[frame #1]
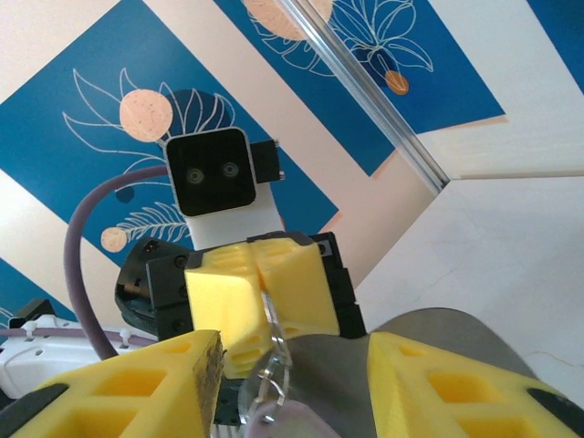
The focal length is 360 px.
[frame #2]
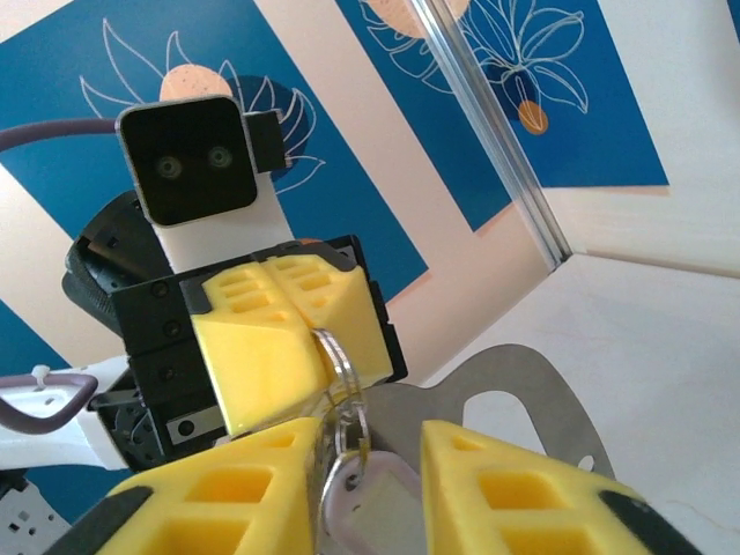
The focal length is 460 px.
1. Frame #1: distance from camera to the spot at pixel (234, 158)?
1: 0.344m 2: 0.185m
2
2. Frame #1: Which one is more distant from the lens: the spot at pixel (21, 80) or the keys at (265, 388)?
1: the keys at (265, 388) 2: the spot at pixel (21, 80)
2
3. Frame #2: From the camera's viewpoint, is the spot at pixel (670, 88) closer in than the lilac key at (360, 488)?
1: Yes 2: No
2
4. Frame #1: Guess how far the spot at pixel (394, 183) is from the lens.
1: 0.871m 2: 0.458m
1
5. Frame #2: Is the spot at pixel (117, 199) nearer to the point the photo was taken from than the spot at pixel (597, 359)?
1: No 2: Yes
2
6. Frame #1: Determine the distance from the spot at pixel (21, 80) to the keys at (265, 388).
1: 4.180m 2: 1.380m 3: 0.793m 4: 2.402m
3
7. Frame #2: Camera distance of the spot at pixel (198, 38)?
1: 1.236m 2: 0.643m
2
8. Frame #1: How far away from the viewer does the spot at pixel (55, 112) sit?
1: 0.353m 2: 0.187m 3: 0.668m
3
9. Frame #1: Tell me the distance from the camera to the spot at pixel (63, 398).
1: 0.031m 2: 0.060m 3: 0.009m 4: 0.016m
2
